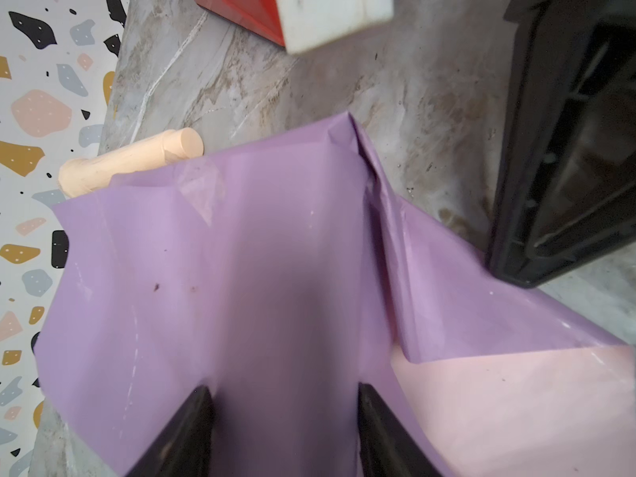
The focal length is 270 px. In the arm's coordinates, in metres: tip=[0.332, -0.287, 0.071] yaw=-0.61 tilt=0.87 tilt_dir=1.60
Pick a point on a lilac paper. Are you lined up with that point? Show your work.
Lilac paper: pixel (250, 260)
Where the gripper would land, going straight down: (283, 407)
Offset right in the image ~ 0.000 m
Offset up in the image ~ 0.045 m
Image right, in the arm's axes = (cos(yaw), sin(yaw)) = (cos(-0.61), sin(-0.61)) = (0.820, -0.573)
Image up, in the arm's axes = (-sin(yaw), cos(yaw)) = (0.573, 0.820)
Move = offset right * image right + offset up * image up = 0.000 * (0.820, -0.573) + 0.045 * (0.573, 0.820) = (0.026, 0.037) m
Target = tip + move = (0.332, -0.287) + (0.026, 0.037) = (0.358, -0.250) m
Length of the move = sqrt(0.026**2 + 0.037**2) = 0.045 m
Lined up (within 0.02 m)? 0.045 >= 0.02, so no
